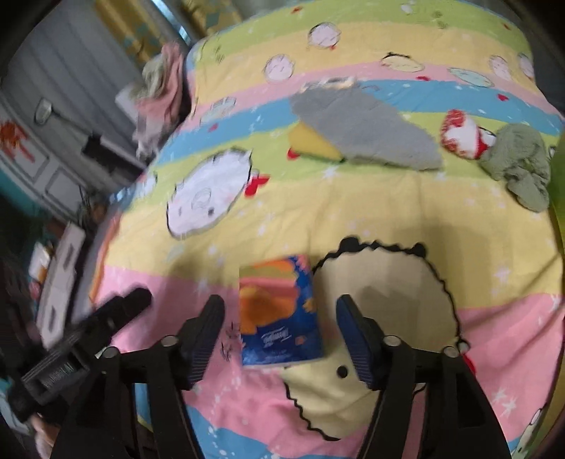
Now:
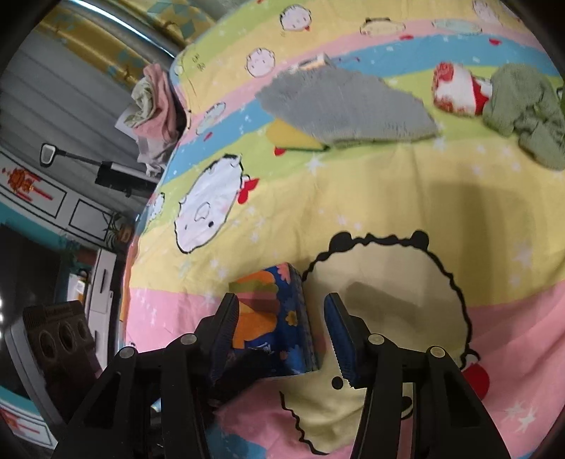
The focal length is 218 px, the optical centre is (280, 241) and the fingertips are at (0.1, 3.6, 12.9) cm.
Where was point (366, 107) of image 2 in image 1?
[388, 133]
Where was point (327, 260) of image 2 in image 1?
[336, 259]
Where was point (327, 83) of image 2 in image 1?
[356, 103]
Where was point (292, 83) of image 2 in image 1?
[325, 96]
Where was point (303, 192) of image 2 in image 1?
[317, 196]
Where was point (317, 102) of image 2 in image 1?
[346, 119]
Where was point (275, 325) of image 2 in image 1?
[294, 310]
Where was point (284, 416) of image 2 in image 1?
[287, 406]
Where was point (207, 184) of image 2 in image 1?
[210, 173]
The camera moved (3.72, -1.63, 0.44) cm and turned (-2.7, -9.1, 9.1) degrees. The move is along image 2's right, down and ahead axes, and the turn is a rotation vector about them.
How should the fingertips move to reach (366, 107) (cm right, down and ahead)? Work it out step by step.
In image 1: (388, 133)
Lens distortion: too large to triangulate
Depth ≈ 13.6 cm
Right of the camera ≈ 6.6 cm
Down from the camera ≈ -10.4 cm
From the fingertips = (right, down, depth) - fingertips = (6.6, -10.4, 13.6) - (0.1, 3.6, 12.9) = (6.5, -14.0, 0.7) cm
If I closed now, would that point be between the fingertips? no
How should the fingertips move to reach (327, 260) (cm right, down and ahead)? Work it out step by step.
In image 1: (336, 259)
Lens distortion: small
With the camera's turn undone = (336, 259) rotated by (2.7, 9.1, -9.1) degrees = (376, 237)
Disparity in x = 376 - 327 = 49 px
Pixels from centre = 376 - 280 = 96 px
Depth = (focal length · move right - pixels from centre · move ahead) / disparity = (218 · 3.72 - 96 · 0.44) / 49 = (810.96 - 42.24) / 49 = 768.72 / 49 = 15.7 cm
Right of the camera = (x - centre x) · depth / focal length = (327 - 280) · 15.7 / 218 = 3.4 cm
Down from the camera = (y - centre y) · depth / focal length = (260 - 241) · 15.7 / 218 = 1.4 cm
From the fingertips = (right, down, depth) - fingertips = (3.4, 1.4, 15.7) - (0.1, 3.6, 12.9) = (3.3, -2.2, 2.8) cm
If I closed now, would that point be between the fingertips? no
